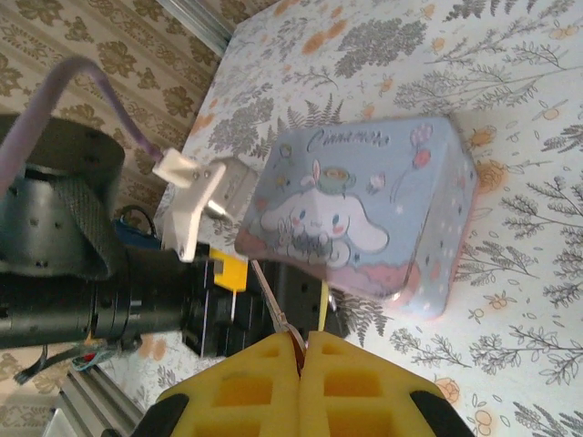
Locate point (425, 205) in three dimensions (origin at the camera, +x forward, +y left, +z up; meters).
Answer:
(0.199, -0.074, 0.007)

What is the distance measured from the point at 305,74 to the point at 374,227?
1.178 ft

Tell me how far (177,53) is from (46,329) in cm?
71.2

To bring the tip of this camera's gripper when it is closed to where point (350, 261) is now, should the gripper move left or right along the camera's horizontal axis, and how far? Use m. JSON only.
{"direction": "right", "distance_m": 0.033}

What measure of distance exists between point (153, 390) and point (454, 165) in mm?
436

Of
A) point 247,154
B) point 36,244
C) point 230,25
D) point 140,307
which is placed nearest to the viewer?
point 36,244

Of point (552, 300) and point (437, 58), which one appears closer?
point (552, 300)

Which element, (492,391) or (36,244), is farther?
(492,391)

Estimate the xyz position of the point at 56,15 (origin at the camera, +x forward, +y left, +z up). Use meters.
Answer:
(0.597, 0.404, 0.345)

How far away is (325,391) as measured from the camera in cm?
7.0

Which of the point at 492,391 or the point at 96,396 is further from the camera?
the point at 96,396

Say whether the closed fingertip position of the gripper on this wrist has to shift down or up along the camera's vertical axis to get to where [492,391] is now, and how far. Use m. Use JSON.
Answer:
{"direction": "down", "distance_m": 0.073}

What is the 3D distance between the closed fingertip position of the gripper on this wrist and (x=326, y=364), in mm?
21

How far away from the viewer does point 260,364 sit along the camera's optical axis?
0.243ft

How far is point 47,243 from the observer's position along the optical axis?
15.7cm

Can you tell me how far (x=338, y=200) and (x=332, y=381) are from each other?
17.9 centimetres

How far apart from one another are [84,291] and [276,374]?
16.4 centimetres

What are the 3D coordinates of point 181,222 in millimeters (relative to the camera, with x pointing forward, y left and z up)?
(236, 75, -3)

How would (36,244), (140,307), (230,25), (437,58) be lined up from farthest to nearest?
(230,25)
(437,58)
(140,307)
(36,244)

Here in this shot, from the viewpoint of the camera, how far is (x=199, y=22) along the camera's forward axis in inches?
29.98

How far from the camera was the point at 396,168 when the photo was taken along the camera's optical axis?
0.726 feet

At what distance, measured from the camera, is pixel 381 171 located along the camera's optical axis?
228 millimetres

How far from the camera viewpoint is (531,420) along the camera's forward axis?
20.3cm

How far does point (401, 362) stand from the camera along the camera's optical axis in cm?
26.3

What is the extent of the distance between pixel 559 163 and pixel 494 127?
0.06 meters

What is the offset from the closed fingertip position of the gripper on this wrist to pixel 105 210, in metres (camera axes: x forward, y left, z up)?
(0.073, 0.090, 0.039)

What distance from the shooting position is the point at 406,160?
0.22 metres
